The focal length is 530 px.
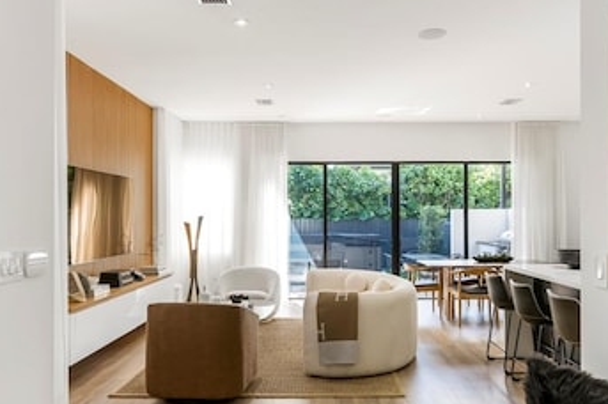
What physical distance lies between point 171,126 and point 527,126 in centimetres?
514

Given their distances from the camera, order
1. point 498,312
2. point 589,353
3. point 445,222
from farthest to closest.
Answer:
point 445,222
point 498,312
point 589,353

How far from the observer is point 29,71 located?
2.17 m

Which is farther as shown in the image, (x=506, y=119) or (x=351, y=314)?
(x=506, y=119)

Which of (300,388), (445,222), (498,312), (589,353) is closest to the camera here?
(589,353)

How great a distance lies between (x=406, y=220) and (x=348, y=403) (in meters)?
4.59

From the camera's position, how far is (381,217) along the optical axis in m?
7.98

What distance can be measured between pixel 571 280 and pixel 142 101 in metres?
5.20

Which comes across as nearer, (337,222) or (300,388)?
(300,388)

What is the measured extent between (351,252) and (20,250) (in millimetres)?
6239

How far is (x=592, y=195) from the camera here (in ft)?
6.24

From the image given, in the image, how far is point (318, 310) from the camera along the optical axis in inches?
166

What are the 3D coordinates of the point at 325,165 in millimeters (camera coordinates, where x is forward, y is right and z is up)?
(8012, 330, 541)

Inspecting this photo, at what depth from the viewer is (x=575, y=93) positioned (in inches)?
237

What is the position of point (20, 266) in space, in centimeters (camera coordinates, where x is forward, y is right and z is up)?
(206, -109, -25)

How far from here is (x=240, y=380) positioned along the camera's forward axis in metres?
3.64

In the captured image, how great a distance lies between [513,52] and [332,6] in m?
1.87

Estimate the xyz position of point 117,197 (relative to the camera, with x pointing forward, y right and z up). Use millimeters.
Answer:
(5748, -1998, 40)

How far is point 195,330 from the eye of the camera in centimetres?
358

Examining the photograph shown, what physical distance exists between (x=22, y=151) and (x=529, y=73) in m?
4.67

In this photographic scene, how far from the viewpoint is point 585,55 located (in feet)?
6.37

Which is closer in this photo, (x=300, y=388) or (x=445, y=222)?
(x=300, y=388)

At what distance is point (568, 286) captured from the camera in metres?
3.62
